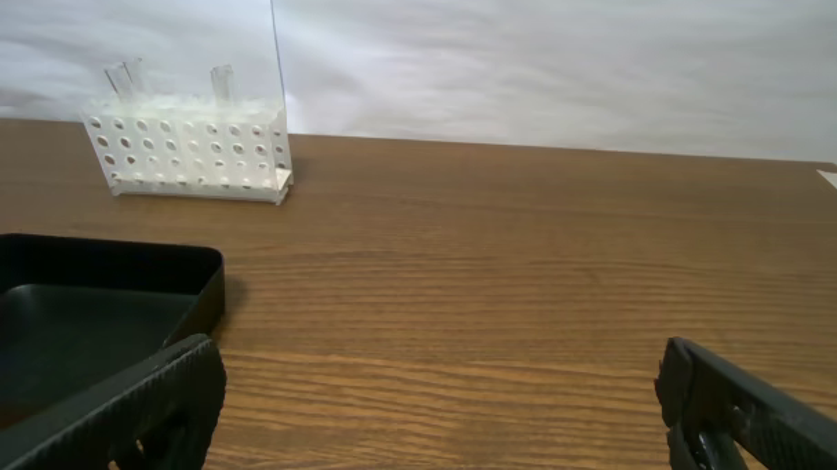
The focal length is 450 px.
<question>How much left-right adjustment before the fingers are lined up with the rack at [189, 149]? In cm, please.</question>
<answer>25.6 cm to the left</answer>
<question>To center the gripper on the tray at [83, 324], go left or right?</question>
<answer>left</answer>
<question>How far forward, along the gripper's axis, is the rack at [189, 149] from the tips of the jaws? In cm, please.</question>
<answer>35.3 cm</answer>
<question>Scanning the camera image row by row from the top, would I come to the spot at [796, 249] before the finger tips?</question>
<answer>yes</answer>
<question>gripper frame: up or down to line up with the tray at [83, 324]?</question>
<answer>down</answer>
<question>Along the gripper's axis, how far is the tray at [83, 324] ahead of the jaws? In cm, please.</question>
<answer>17.0 cm</answer>
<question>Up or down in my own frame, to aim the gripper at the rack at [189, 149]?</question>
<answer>down</answer>
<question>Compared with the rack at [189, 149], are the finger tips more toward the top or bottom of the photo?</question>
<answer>bottom</answer>
